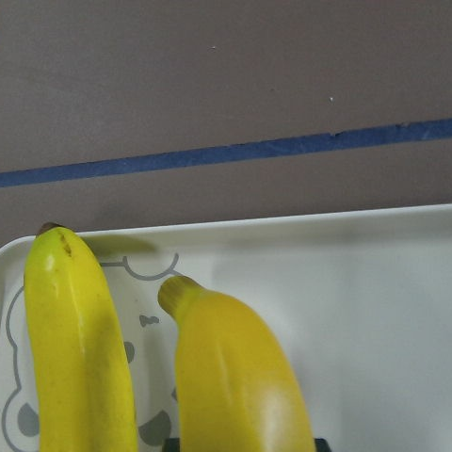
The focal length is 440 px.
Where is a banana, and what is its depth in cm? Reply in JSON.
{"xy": [240, 400], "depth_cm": 12.3}
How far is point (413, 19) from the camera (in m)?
0.22
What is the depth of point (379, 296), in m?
0.19
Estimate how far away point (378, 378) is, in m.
0.18
